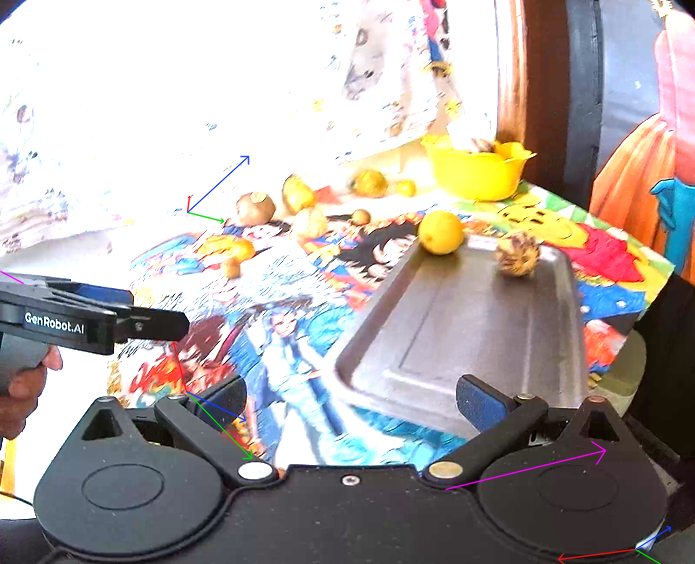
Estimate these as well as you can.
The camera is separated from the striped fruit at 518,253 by 0.316 m.
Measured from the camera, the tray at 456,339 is 0.275 m away.
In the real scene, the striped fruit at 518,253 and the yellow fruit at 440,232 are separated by 0.098 m, point to point.
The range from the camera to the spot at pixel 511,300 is 0.308 m.
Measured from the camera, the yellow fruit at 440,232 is 0.372 m away.
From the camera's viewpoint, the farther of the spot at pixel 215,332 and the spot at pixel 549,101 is the spot at pixel 549,101.
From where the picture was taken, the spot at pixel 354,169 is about 0.582 m away.
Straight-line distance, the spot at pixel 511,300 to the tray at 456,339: 0.086 m.
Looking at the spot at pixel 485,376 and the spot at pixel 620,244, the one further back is the spot at pixel 620,244.
